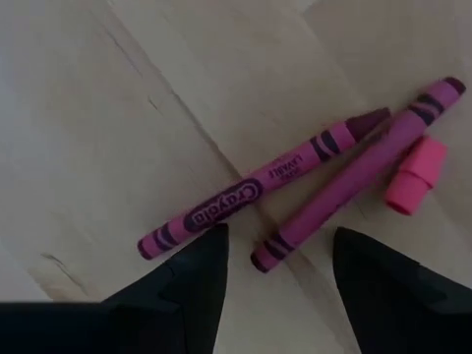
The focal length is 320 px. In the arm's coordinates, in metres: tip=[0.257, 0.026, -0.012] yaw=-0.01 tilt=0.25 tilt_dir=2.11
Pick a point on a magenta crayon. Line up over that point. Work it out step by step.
Magenta crayon: pixel (394, 139)
Spot straight below the gripper: (283, 231)
Gap right in the image ≈ 0.032 m
Gap up in the image ≈ 0.032 m
Image right, in the arm's axes = (cos(yaw), sin(yaw)) = (cos(-0.01), sin(-0.01)) = (1.000, -0.010)
Image up, in the arm's axes = (-sin(yaw), cos(yaw)) = (0.010, 1.000)
Move = gap right · image right + gap up · image up = 0.032 · (1.000, -0.010) + 0.032 · (0.010, 1.000) = (0.032, 0.032) m
New position = tip + move = (0.257, 0.026) + (0.032, 0.032) = (0.289, 0.058) m
Length of the move = √(0.032² + 0.032²) = 0.045 m
Already lined up (within 0.02 m)? 0.045 ≥ 0.02, so no
